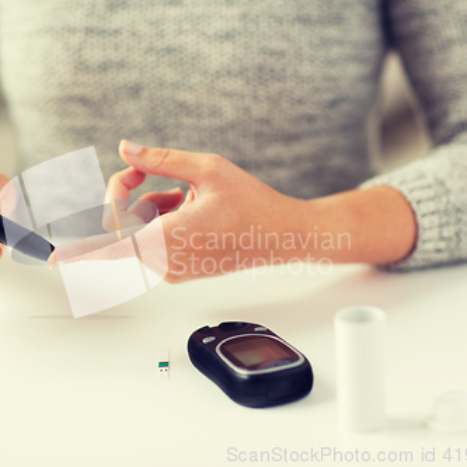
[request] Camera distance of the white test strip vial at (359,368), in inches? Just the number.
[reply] 13
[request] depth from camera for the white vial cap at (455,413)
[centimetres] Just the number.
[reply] 34
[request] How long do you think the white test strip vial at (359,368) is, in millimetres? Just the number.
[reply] 59
